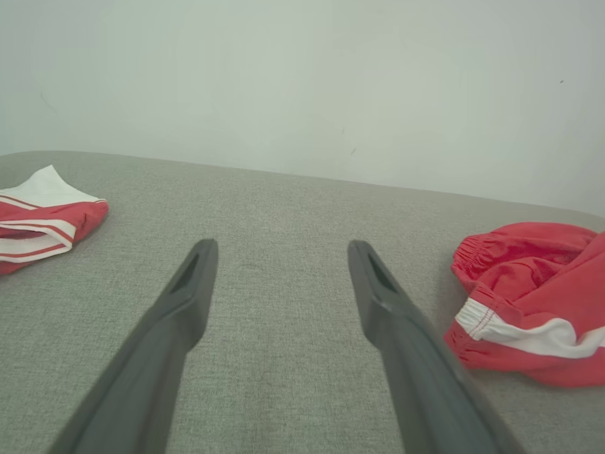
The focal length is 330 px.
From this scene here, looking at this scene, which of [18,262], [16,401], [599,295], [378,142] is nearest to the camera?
[16,401]

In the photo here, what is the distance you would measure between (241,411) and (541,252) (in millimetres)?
287

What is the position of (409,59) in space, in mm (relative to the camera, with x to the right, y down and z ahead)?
(193, -304, 609)

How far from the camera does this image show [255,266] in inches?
10.66

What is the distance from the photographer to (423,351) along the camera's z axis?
0.072 metres

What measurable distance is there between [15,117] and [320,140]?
58.2 cm

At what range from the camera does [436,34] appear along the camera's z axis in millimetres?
595

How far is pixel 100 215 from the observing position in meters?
0.272

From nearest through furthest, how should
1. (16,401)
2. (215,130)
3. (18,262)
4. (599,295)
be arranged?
(16,401) → (18,262) → (599,295) → (215,130)

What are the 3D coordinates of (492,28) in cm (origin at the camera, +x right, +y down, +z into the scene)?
(34.1, -35.7, 60.6)

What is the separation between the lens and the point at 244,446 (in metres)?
0.165

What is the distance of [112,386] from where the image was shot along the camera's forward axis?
56mm

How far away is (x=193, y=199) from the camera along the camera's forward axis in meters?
0.347

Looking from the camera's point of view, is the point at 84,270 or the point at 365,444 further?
the point at 84,270

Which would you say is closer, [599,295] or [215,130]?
[599,295]

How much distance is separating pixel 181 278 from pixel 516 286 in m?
0.269

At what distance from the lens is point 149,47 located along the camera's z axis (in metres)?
0.529

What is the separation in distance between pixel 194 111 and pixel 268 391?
54.2cm

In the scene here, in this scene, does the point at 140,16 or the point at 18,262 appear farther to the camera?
the point at 140,16

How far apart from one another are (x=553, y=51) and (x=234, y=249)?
0.735 m

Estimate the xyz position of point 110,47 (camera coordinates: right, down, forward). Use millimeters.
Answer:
(-326, -308, 518)

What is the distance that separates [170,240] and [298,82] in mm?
436

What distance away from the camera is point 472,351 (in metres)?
0.212
